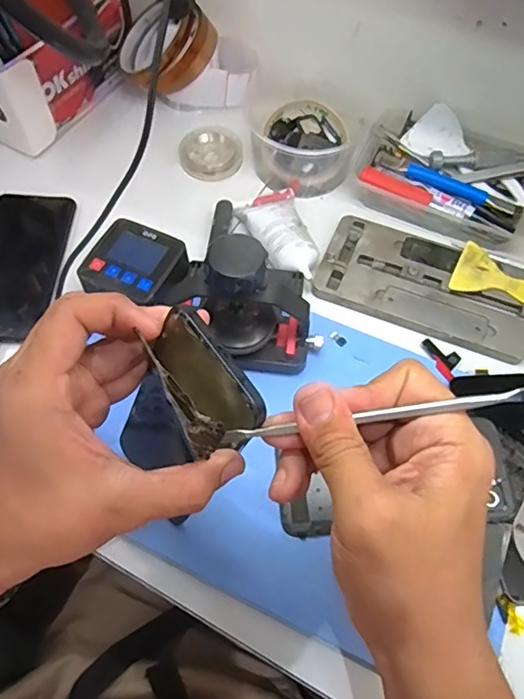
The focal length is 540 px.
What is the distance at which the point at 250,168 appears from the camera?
0.54 m

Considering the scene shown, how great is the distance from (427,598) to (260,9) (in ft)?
1.75

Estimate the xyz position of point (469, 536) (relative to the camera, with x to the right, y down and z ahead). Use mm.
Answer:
(83, 75, 217)

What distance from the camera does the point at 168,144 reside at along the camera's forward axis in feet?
1.93

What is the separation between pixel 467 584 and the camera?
0.21 m

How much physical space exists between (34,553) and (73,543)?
0.02m

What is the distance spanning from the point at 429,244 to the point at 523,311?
97mm

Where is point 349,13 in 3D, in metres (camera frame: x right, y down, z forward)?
(0.079, -0.303, 0.498)

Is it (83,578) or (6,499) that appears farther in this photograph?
(83,578)

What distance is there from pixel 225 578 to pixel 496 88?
1.523 feet

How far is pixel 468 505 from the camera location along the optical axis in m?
0.22

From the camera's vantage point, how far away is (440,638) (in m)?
0.21

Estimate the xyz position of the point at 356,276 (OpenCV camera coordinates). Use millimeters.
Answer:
(80, -62, 464)

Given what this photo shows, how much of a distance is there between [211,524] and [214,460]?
12.3 centimetres

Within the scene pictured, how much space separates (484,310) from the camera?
0.45m

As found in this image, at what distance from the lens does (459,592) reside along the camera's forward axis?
0.696ft

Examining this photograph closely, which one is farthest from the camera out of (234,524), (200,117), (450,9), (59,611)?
(200,117)

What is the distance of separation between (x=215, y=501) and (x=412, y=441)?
0.18m

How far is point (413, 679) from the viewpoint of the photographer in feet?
0.71

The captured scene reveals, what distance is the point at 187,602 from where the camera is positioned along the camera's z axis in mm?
356

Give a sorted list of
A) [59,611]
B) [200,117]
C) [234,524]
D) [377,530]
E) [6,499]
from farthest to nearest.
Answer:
1. [200,117]
2. [59,611]
3. [234,524]
4. [6,499]
5. [377,530]

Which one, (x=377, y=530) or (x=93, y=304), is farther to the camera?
(x=93, y=304)
